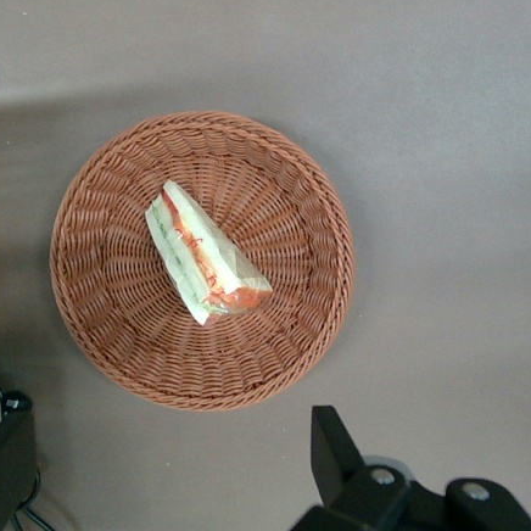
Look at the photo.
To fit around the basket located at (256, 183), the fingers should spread 29.2 centimetres.
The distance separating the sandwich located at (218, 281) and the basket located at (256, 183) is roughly 14.0 centimetres.
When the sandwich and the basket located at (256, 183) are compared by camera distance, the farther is the basket.
